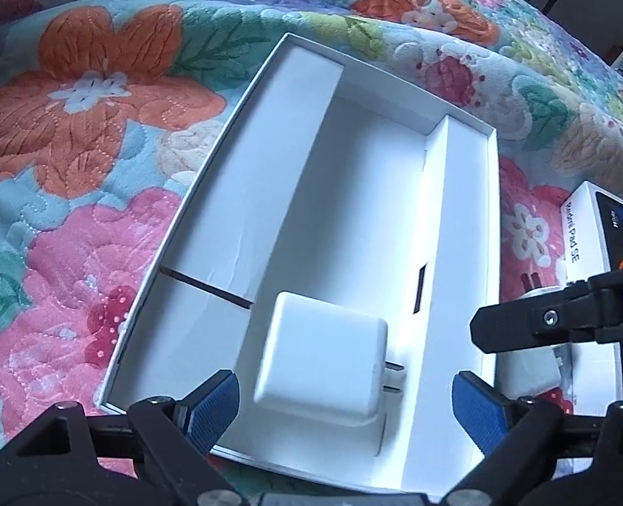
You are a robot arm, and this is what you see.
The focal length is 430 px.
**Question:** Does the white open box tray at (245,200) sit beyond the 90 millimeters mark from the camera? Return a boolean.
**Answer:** True

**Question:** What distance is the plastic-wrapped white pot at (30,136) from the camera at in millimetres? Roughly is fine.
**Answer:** There isn't a plastic-wrapped white pot in this view.

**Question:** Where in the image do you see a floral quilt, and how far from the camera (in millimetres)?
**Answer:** (69,166), 224 millimeters

